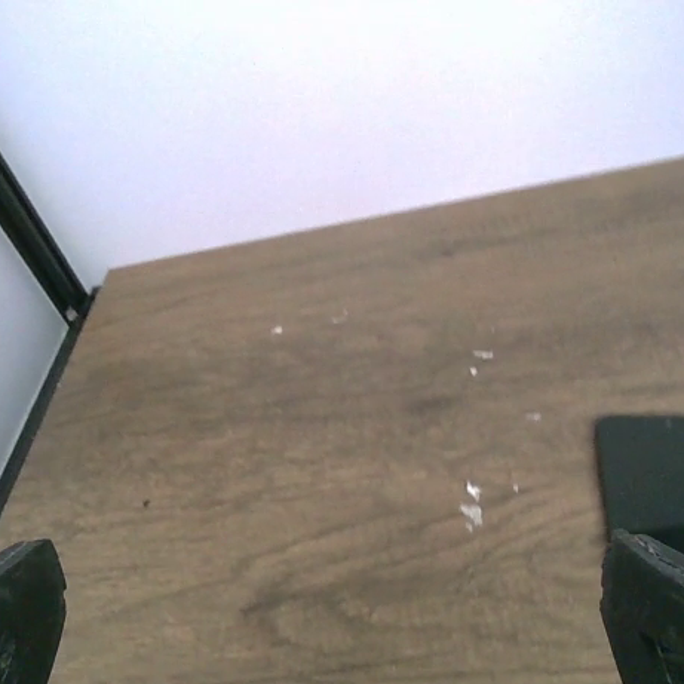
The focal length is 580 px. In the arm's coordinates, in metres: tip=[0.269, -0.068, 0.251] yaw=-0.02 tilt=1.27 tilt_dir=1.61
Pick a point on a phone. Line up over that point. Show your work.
Phone: at (666, 471)
Where the gripper would land: below the picture
Gap right in the picture ≈ 0.156 m
Gap up in the picture ≈ 0.162 m
Picture right, in the arm's axes = (cos(yaw), sin(yaw)) = (cos(-0.02), sin(-0.02)) = (1.000, -0.020)
Picture up, in the arm's axes = (-sin(yaw), cos(yaw)) = (0.020, 1.000)
Move = gap right * picture right + gap up * picture up = 0.156 * (1.000, -0.020) + 0.162 * (0.020, 1.000) = (0.159, 0.159) m
Goal = tip + move = (0.269, -0.068) + (0.159, 0.159) = (0.428, 0.091) m
Distance to move = sqrt(0.159^2 + 0.159^2) = 0.225 m
Lined up before the move (within 0.02 m)? 0.225 >= 0.02, so no
